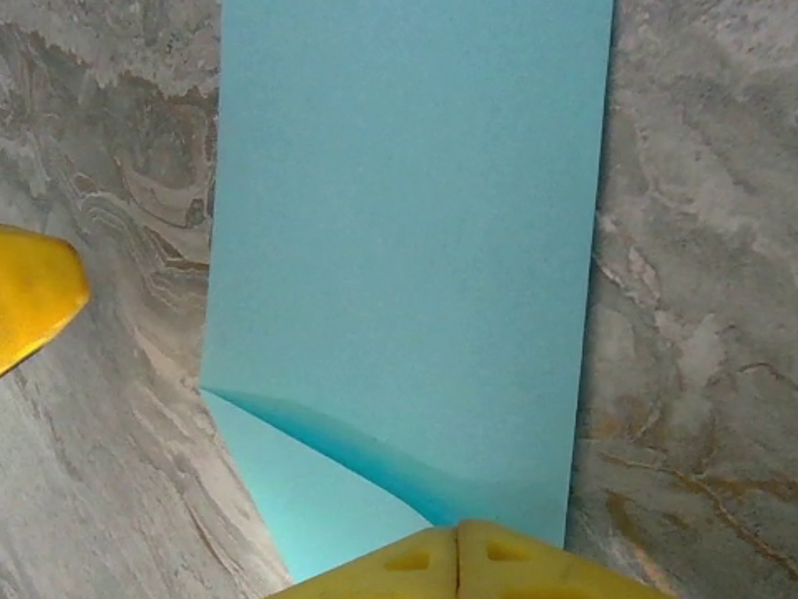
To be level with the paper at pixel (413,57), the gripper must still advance 5 cm.
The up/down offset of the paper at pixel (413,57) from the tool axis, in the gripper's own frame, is 6 cm up.
